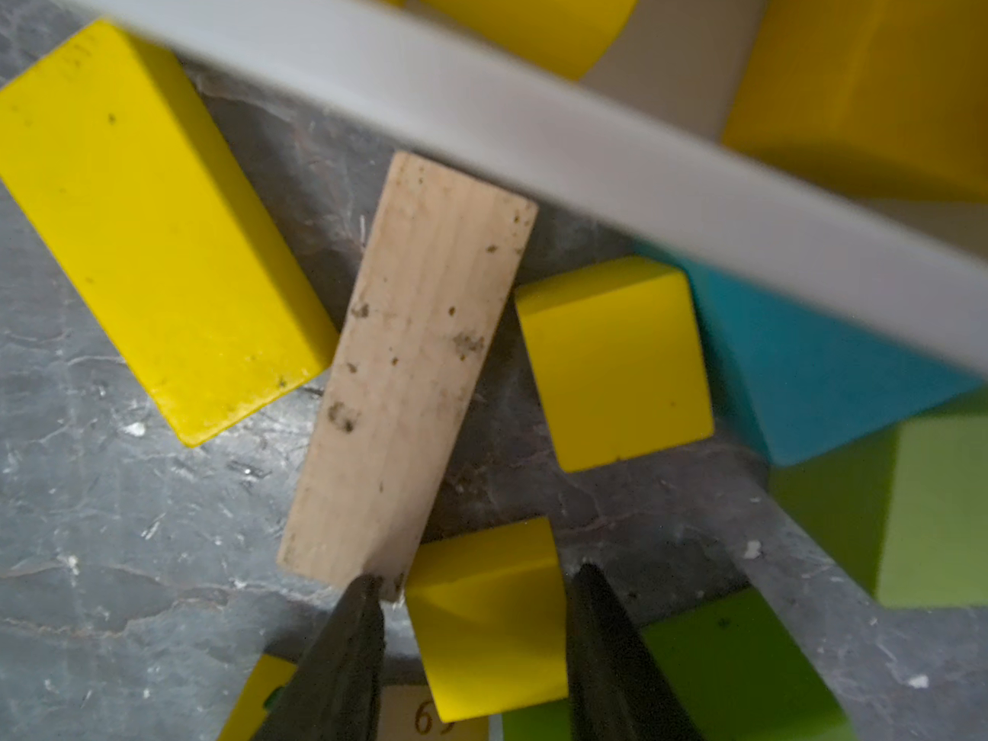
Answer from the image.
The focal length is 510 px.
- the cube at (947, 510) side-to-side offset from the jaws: 2.8 inches to the right
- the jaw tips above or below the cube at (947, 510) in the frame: below
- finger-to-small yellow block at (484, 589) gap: 0.2 inches
